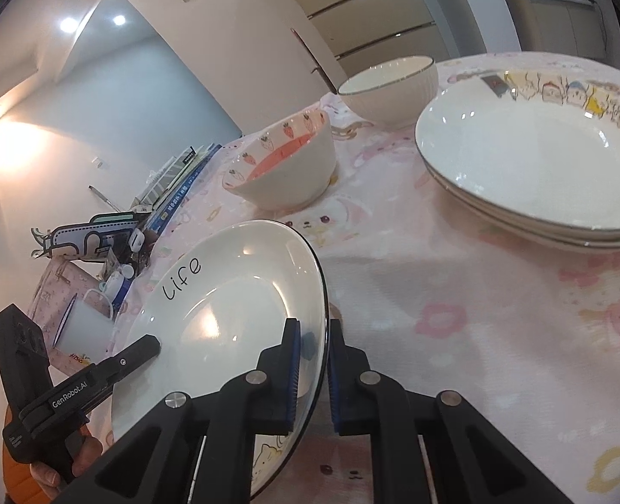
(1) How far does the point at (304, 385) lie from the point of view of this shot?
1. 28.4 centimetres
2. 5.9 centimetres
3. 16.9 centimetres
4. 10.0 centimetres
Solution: 4.
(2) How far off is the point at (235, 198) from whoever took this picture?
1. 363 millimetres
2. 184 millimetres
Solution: 1.
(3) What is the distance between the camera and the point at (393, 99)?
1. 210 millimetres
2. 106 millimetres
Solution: 1.
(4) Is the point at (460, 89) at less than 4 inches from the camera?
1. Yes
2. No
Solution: 2.
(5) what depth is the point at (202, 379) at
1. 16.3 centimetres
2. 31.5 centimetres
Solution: 1.
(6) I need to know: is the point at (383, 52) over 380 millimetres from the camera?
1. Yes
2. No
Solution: 1.
